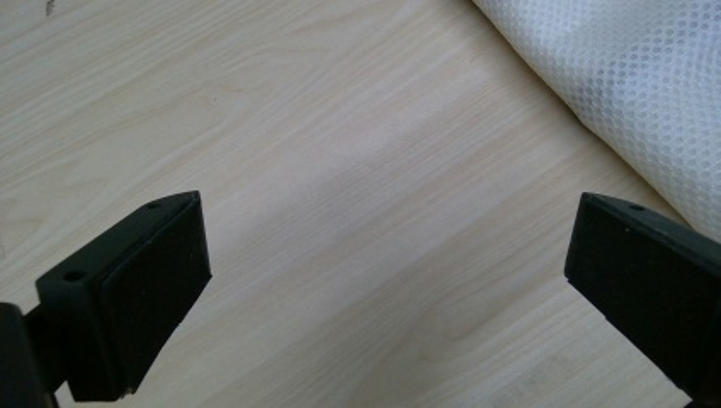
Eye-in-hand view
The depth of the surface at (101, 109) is 22.2 cm.
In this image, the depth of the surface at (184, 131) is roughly 21.1 cm.
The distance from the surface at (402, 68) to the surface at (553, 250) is 12.4 cm.
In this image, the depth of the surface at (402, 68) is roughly 20.7 cm.
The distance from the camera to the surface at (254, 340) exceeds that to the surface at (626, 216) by 9.9 cm.
